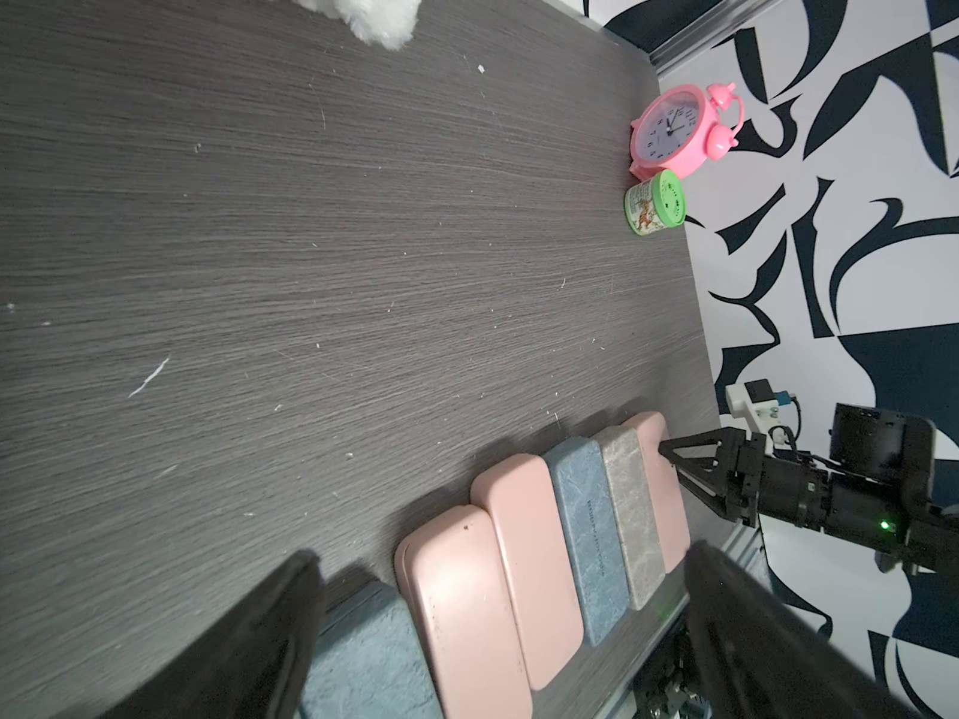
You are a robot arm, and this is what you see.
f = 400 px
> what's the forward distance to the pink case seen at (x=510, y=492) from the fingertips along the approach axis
6.7 inches.
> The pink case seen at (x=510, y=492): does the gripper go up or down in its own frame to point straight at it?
Down.
